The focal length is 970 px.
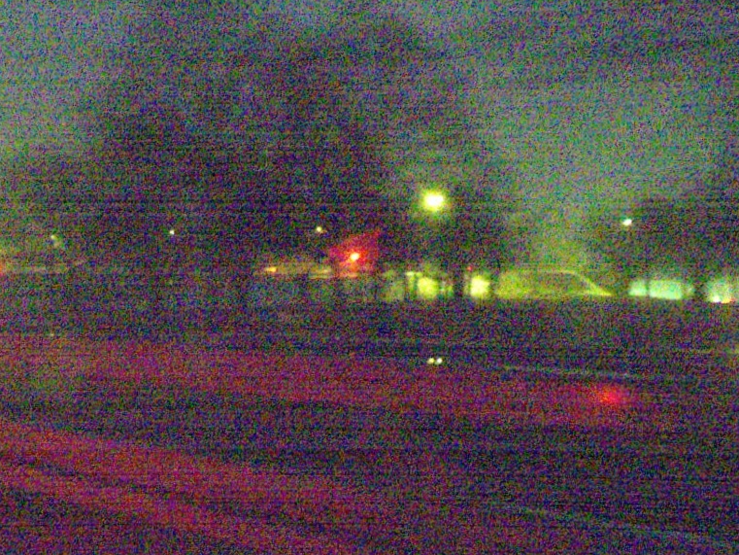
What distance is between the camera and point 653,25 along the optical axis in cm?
1017

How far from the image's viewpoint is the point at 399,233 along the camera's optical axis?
1391 inches

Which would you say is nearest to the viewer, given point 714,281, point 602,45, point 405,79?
point 602,45

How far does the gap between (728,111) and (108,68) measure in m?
31.0

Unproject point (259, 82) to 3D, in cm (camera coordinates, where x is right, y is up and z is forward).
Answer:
(-459, 787, 3979)

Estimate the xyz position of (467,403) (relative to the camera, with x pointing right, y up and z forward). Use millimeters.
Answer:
(1272, -1633, 13236)

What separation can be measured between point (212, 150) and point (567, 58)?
2967 cm

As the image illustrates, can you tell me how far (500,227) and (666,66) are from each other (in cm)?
2875

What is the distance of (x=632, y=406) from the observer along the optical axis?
43.2 feet

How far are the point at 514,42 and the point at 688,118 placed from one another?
1.95 metres

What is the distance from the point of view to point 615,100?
7.92 metres

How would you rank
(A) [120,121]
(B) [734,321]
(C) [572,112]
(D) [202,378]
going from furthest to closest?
(B) [734,321], (A) [120,121], (D) [202,378], (C) [572,112]

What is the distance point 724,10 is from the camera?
8.04 metres

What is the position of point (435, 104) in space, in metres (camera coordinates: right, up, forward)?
(2.29, 6.06, 35.24)

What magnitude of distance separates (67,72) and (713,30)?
32929 mm

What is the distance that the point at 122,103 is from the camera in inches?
1372

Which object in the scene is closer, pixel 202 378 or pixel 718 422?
pixel 718 422

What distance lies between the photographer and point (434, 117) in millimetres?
38225

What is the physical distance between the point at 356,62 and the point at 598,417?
2448cm

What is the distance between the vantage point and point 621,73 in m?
8.25

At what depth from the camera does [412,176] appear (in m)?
35.6

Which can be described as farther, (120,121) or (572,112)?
(120,121)

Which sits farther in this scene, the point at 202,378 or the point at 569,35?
the point at 202,378
